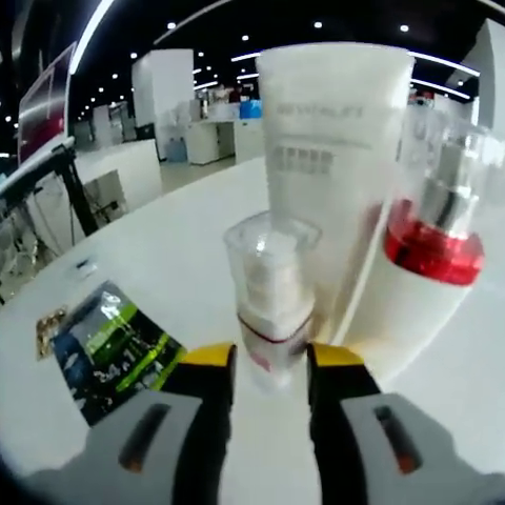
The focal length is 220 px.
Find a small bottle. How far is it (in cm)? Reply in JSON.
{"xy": [290, 302], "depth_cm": 7.8}
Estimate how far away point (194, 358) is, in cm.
8.3
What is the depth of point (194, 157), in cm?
338.5
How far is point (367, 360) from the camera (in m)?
0.089
